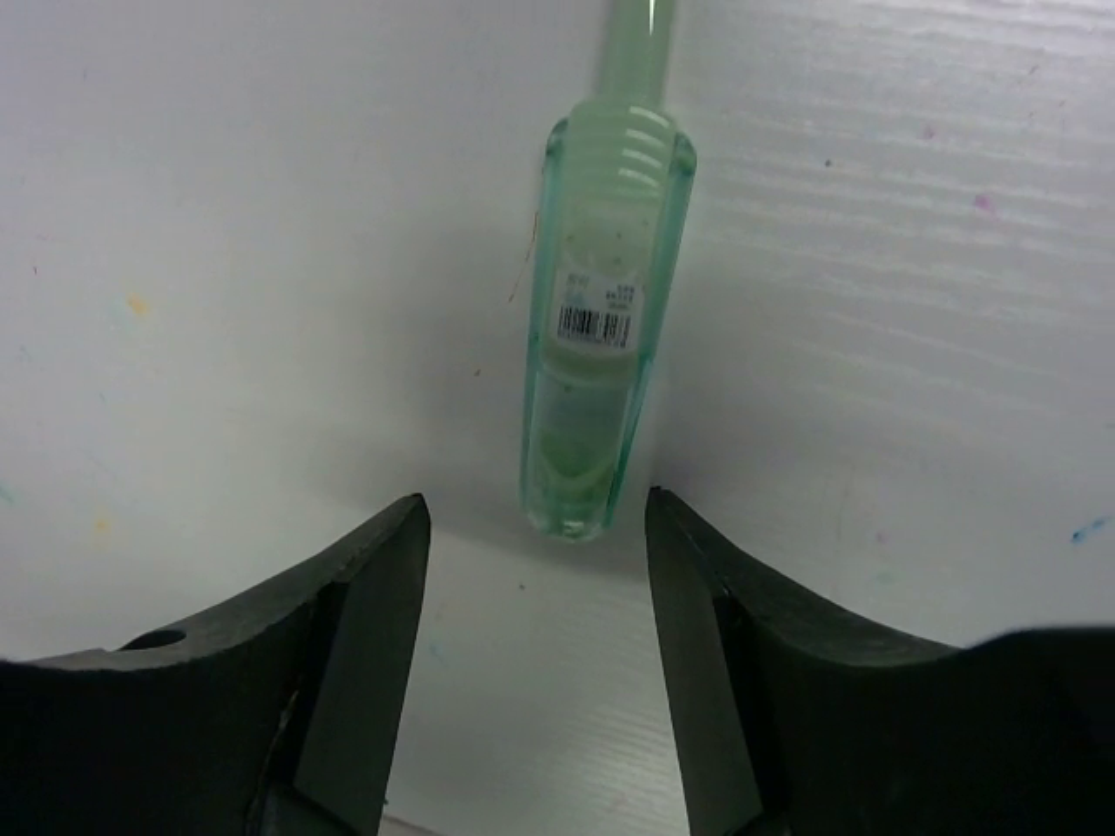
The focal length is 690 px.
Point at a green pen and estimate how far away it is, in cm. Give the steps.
Pixel: (591, 349)
Edges: (533, 254), (671, 277)
Size in pixels = sqrt((671 - 533)^2 + (277 - 254)^2) = 140 px
Physical size ≈ 2.8 cm
Depth = focal length * physical size / size in pixels = 690 * 2.8 / 140 = 13.8 cm
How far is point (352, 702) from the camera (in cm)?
9.8
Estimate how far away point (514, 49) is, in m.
0.127
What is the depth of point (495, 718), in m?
0.183
